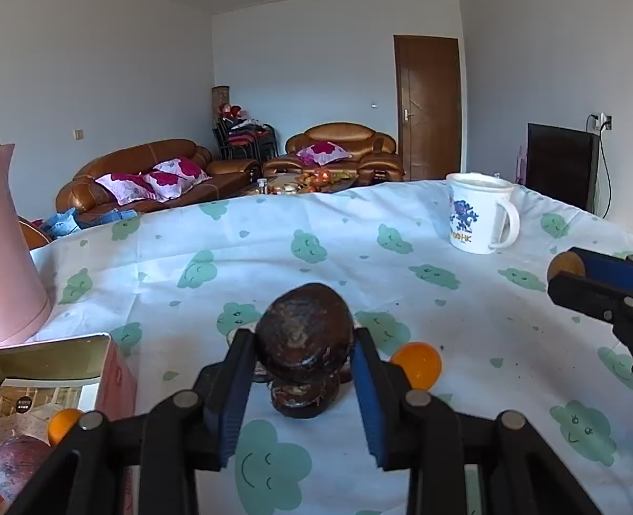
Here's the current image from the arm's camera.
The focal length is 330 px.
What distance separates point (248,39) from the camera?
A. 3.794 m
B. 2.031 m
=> A. 3.794 m
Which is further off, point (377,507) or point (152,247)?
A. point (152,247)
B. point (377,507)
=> A. point (152,247)
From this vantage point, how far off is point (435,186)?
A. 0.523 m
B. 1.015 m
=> A. 0.523 m
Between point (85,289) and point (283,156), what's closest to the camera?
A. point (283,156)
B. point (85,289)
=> B. point (85,289)
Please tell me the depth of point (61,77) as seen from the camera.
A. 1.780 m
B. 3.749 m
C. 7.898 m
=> A. 1.780 m
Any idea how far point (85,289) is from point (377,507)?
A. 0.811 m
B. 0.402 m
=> B. 0.402 m
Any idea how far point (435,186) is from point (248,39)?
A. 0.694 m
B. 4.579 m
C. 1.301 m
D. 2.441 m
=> B. 4.579 m
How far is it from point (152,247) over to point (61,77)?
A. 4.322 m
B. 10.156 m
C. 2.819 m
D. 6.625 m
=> C. 2.819 m
